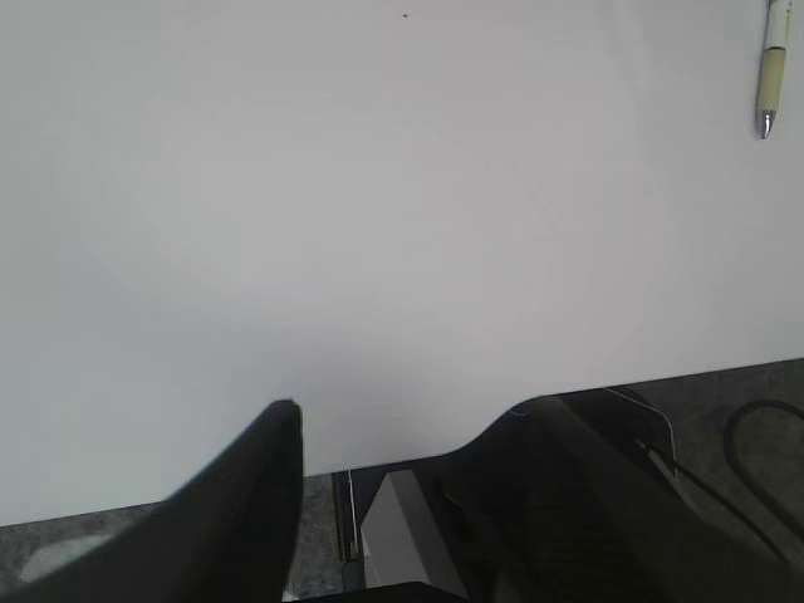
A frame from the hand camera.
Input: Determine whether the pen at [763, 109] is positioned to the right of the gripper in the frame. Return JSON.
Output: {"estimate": true}
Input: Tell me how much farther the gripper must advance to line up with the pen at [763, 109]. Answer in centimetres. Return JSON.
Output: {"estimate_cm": 28.2}
